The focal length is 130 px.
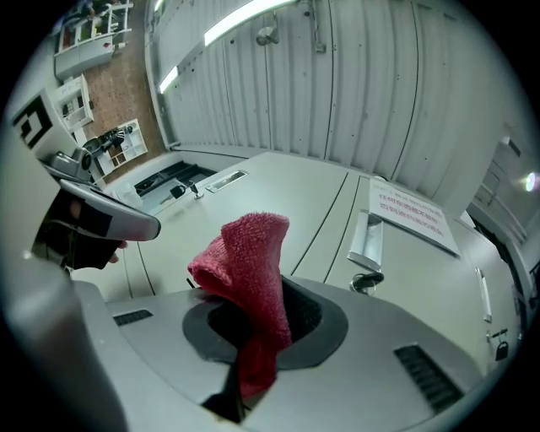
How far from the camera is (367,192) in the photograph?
22.5 cm

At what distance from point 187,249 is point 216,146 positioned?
2.606 metres

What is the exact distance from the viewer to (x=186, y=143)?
116.91 inches

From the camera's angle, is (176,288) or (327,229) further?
(327,229)

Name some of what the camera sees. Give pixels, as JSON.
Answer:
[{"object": "cloth", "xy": [245, 253]}]

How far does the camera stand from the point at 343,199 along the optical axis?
0.210 metres

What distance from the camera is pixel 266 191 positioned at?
23.9 cm

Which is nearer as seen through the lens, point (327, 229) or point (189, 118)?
point (327, 229)

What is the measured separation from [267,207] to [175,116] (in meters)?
4.425

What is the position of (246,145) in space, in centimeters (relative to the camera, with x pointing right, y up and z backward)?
(-34.8, 105.5, -183.6)

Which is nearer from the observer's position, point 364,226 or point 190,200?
point 364,226

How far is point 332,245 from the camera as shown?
0.143 m

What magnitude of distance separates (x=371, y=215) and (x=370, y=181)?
14.1cm

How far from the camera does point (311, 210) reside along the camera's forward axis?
19.3 centimetres

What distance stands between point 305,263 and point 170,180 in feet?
10.373

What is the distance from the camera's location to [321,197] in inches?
8.61

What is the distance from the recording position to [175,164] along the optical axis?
2985 mm

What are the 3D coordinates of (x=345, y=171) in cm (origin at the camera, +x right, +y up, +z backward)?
(20.1, 11.0, -29.9)
